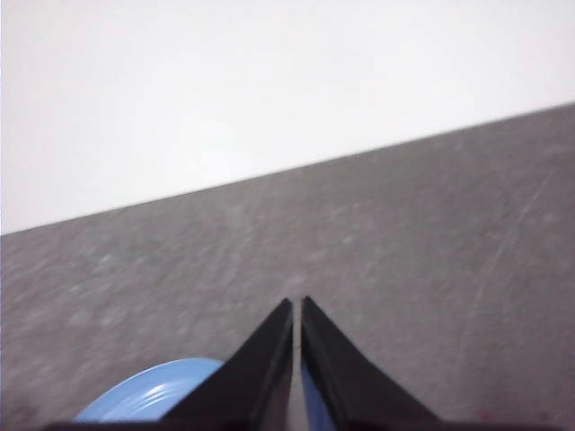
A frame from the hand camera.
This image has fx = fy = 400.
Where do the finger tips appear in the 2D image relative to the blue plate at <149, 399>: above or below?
The finger tips appear above the blue plate at <149, 399> in the 2D image.
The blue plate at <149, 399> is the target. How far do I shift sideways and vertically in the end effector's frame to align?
The gripper should go 0.135 m left and 0.225 m down.
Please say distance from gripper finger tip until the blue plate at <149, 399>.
My estimate: 0.322 m.
